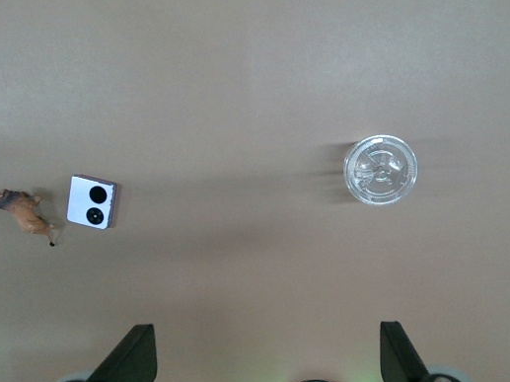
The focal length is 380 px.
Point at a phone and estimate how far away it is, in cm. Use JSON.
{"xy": [91, 201], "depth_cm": 66.6}
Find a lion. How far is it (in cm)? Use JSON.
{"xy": [19, 210], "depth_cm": 65.7}
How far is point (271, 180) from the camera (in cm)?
66.4
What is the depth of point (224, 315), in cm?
72.0
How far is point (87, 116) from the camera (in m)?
0.65
